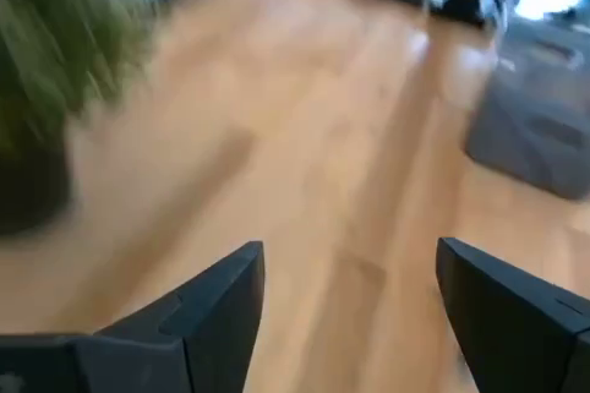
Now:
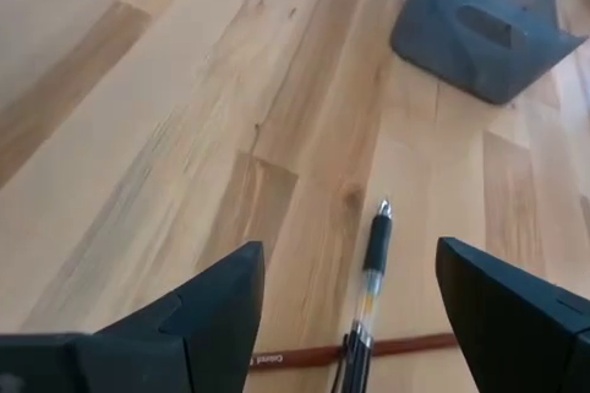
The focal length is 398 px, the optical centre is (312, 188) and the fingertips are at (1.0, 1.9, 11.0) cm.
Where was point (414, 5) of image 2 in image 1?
[484, 116]
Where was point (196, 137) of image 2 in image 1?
[299, 240]
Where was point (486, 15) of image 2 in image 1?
[555, 121]
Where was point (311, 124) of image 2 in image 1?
[397, 224]
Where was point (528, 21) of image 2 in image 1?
out of view
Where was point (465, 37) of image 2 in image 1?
[536, 141]
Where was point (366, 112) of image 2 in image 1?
[448, 211]
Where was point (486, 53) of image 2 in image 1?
[558, 154]
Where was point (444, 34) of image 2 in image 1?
[516, 140]
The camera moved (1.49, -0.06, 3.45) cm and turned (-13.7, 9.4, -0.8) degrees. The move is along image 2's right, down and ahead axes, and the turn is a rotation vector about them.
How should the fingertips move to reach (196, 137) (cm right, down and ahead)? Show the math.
Same point in image 1: (299, 240)
Lens distortion: small
Corrected for the turn = (299, 240) rotated by (13.7, -9.4, 0.8) degrees = (232, 144)
Shift in x = 232 - 196 = 36 px
Pixels from centre = 232 - 312 = -80 px
Depth = (focal length · move right - pixels from centre · move ahead) / shift = (398 · 1.49 - (-80) · 3.45) / 36 = (593.02 - (-276)) / 36 = 869.02 / 36 = 24.1 cm
Right of the camera = (x - centre x) · depth / focal length = (196 - 312) · 24.1 / 398 = -7.0 cm
Down from the camera = (y - centre y) · depth / focal length = (137 - 188) · 24.1 / 398 = -3.1 cm
From the fingertips = (right, down, depth) - fingertips = (-7.0, -3.1, 24.1) - (1.0, 1.9, 11.0) = (-8.0, -5.0, 13.1) cm
Would closing now pinch that exact spot? no
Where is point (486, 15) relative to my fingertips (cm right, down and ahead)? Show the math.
Same point in image 1: (555, 121)
Lens distortion: small, but the parallax is too slight for a reliable depth
Depth ≈ 28.8 cm
Right of the camera = (x - centre x) · depth / focal length = (486 - 312) · 28.8 / 398 = 12.6 cm
Down from the camera = (y - centre y) · depth / focal length = (15 - 188) · 28.8 / 398 = -12.5 cm
From the fingertips = (right, down, depth) - fingertips = (12.6, -12.5, 28.8) - (1.0, 1.9, 11.0) = (11.6, -14.4, 17.8) cm
Would closing now pinch that exact spot? no
